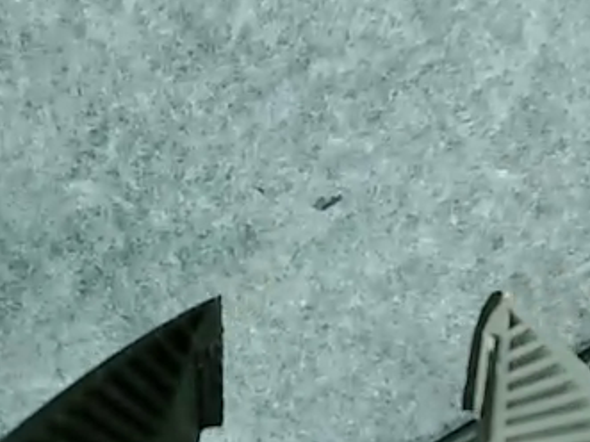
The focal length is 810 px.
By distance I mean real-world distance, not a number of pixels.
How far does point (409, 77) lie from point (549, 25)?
28 mm

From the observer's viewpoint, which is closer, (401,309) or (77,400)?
(77,400)

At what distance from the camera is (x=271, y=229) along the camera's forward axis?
0.574ft

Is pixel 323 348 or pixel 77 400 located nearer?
pixel 77 400

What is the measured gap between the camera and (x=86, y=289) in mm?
182

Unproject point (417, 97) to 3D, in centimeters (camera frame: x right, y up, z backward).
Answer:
(2.5, 2.5, -16.4)

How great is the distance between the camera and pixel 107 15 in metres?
0.156

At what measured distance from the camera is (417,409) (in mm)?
194

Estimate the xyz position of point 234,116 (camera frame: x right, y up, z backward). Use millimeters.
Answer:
(-12, 21, -164)

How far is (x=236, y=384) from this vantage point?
191mm

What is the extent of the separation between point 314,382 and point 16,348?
0.231 feet

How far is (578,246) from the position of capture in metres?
0.179

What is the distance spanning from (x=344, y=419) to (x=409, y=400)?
16mm

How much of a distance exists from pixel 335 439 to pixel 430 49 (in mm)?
96

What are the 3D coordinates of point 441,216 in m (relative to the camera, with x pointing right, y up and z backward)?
(0.031, 0.001, -0.175)

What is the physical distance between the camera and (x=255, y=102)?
6.42 inches

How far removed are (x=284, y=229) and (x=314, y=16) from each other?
4.6cm

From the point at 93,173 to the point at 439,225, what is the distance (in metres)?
0.075

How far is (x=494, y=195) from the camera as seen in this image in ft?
0.569

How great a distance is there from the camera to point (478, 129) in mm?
167
